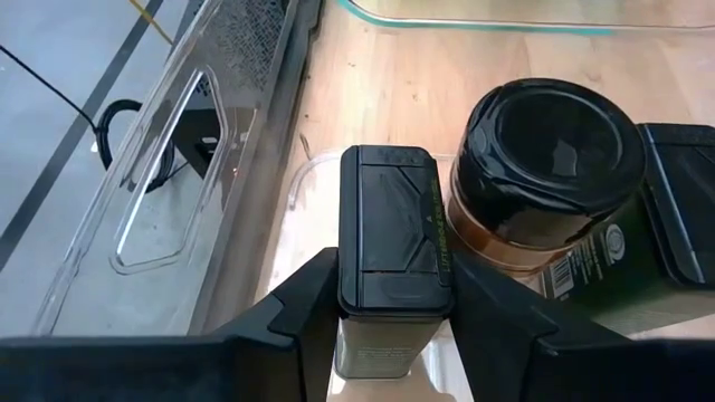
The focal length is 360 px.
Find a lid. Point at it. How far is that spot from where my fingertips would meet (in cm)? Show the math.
Where the fingertips would meet: pixel (394, 267), depth ≈ 11.0 cm
Lid: pixel (396, 258), depth ≈ 9.2 cm
Ahead = object depth - fingertip depth = 9.2 - 11.0 = -1.8 cm
Right of the fingertips ≈ -0.1 cm
Down from the fingertips ≈ -0.5 cm
Straight-line distance = √(ahead² + right² + down²) = √((-1.8)² + (-0.1)² + (-0.5)²) = 1.9 cm
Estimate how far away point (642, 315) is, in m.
0.12
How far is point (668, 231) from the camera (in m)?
0.10
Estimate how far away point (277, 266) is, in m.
0.19
